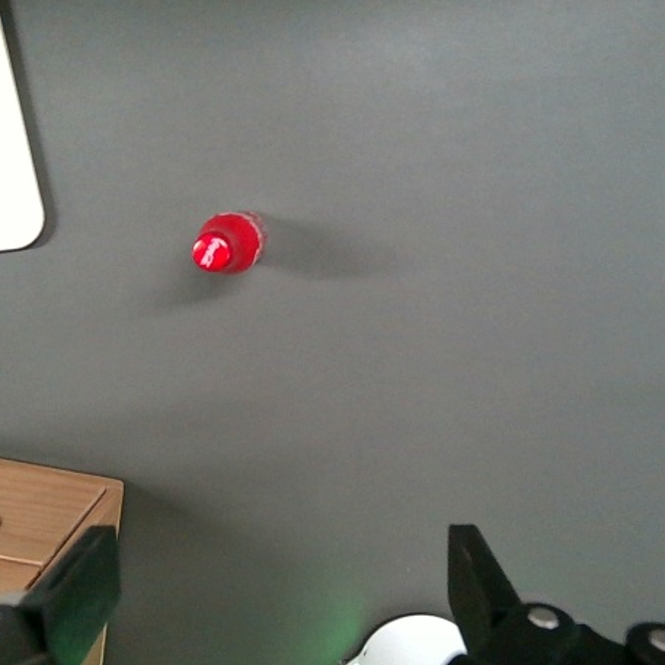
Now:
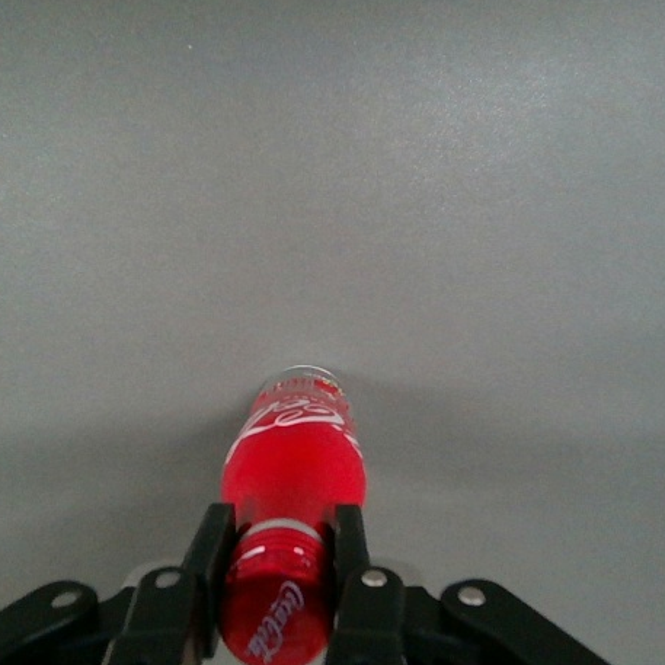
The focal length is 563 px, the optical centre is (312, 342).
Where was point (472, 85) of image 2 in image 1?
[322, 56]
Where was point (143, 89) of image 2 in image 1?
[151, 61]
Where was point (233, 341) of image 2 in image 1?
[203, 196]
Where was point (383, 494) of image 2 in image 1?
[284, 278]
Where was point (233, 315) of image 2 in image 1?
[202, 182]
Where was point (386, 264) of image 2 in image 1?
[281, 154]
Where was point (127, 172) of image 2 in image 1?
[144, 106]
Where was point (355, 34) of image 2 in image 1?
[260, 29]
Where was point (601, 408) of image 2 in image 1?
[398, 231]
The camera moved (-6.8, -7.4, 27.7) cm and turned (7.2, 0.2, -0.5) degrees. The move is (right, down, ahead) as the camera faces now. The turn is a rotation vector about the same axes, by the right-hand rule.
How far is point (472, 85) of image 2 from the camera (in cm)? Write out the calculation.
Same point in image 1: (322, 56)
Lens distortion: small
With the camera's turn undone = (322, 56) rotated by (-7.2, -0.2, 0.5) degrees = (322, 140)
Disparity in x = 322 - 472 = -150 px
Pixels from centre = 322 - 312 = 10 px
Depth = (focal length · move right - pixels from centre · move ahead) / disparity = (563 · (-6.8) - 10 · 27.7) / (-150) = (-3828.4 - 277) / (-150) = -4105.4 / (-150) = 27.4 cm
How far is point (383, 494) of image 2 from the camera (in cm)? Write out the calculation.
Same point in image 1: (284, 278)
Lens distortion: small
With the camera's turn undone = (284, 278) rotated by (-7.2, -0.2, 0.5) degrees = (282, 349)
Disparity in y = 349 - 494 = -145 px
Pixels from centre = 349 - 342 = 7 px
Depth = (focal length · move down - pixels from centre · move ahead) / disparity = (563 · (-7.4) - 7 · 27.7) / (-145) = (-4166.2 - 193.9) / (-145) = -4360.1 / (-145) = 30.1 cm
